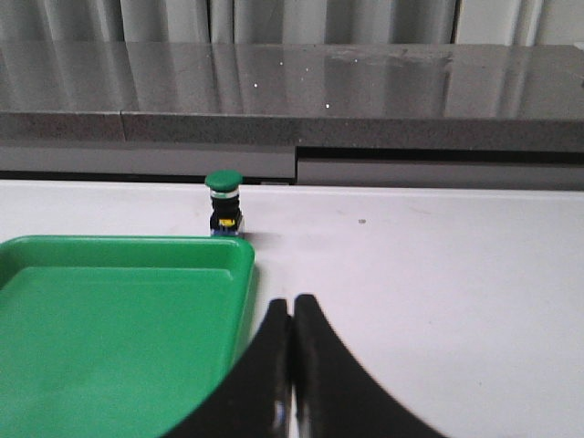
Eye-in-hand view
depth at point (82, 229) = 51.2 cm
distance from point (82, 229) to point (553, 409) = 47.8 cm
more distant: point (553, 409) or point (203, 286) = point (203, 286)
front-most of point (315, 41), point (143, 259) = point (143, 259)
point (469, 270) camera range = 43.6 cm
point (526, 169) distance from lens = 58.2 cm
